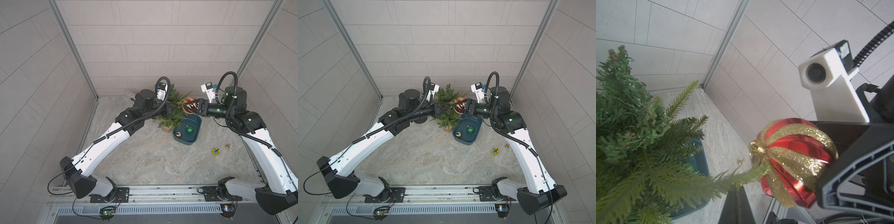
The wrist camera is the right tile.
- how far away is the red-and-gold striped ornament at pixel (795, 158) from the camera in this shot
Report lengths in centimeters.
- I'd estimate 10.0 cm.
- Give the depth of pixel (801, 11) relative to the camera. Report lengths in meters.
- The depth is 0.510 m.
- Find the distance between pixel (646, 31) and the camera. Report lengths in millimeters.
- Pixel (646, 31) sits about 393 mm away.
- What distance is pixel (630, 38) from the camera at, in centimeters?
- Maybe 37.5 cm.
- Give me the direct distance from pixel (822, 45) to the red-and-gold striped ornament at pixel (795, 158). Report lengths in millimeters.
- Best guess: 552 mm.
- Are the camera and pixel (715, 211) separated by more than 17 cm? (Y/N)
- Y.
